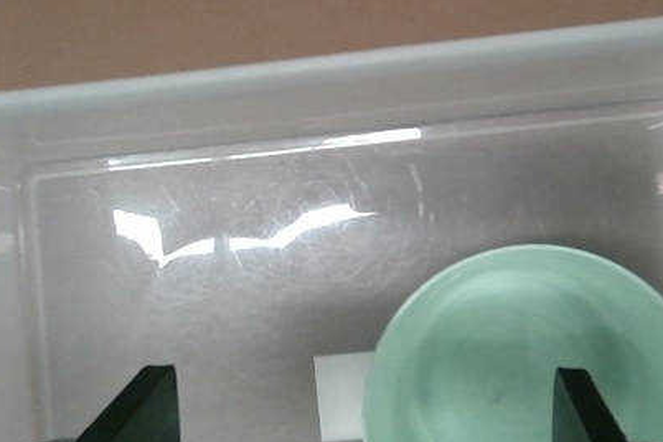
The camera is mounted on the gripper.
Query: In this wrist-cam shot, is the white label at <343, 396> on the left or the right side of the fingers?
Result: left
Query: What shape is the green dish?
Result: The green dish is round.
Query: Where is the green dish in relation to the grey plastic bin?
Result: The green dish is inside the grey plastic bin.
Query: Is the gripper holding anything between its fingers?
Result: No, nothing appears held
Query: how far in front of the tool tip is the white label at <343, 396>, along the approach
A rough figure will do.
Result: 0.10 m
